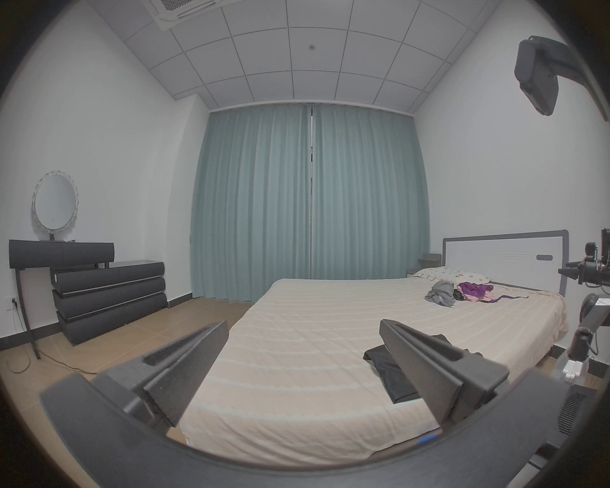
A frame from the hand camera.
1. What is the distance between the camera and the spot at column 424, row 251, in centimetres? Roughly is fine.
202cm.
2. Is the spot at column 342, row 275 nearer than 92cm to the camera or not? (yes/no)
No.
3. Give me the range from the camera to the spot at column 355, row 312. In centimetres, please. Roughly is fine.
79cm.
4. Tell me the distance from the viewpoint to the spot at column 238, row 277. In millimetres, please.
2002mm.
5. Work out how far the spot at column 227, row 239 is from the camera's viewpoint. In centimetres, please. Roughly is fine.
201cm.
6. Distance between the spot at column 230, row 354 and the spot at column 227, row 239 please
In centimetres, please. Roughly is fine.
181cm.
